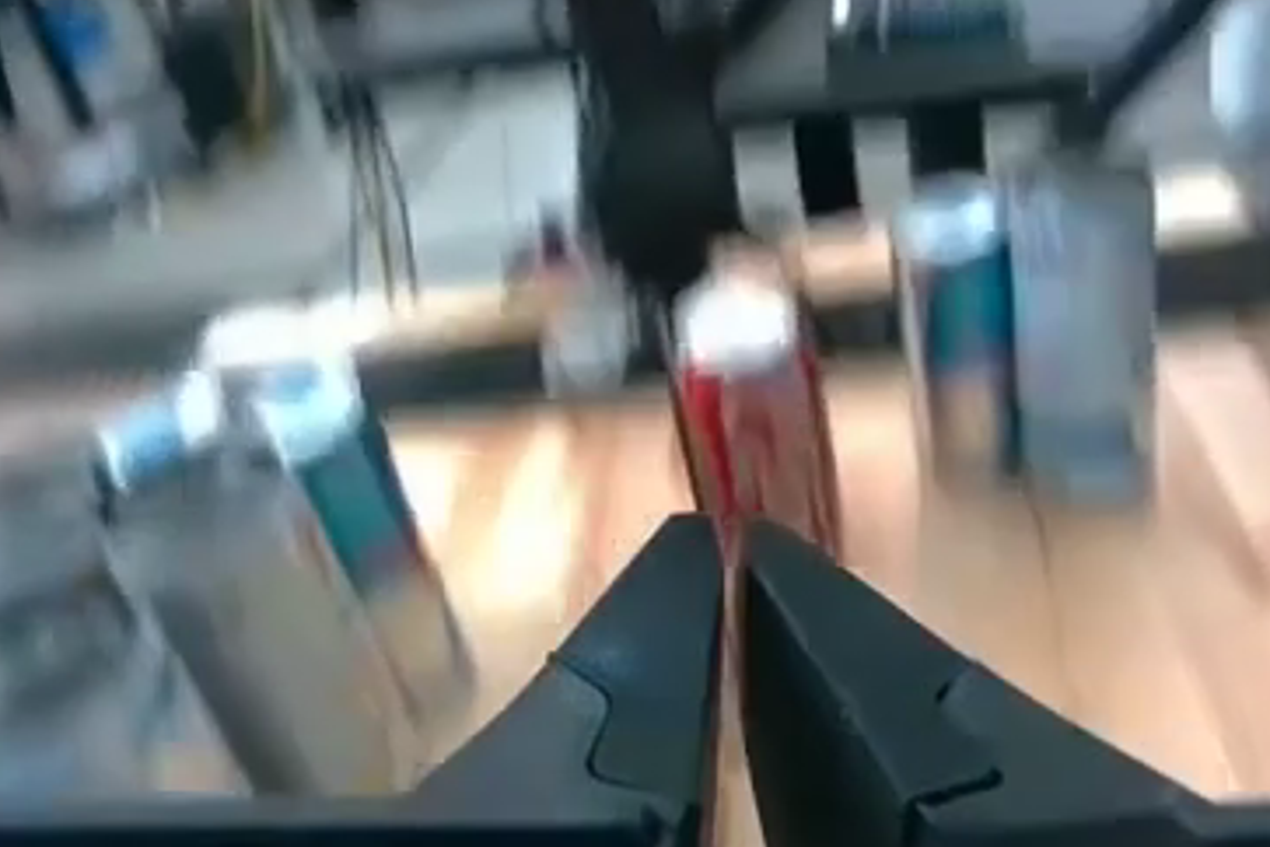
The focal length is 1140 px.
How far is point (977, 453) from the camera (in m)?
0.54
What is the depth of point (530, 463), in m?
0.66
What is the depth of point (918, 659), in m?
0.07
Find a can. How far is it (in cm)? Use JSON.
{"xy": [949, 232], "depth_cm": 49.6}
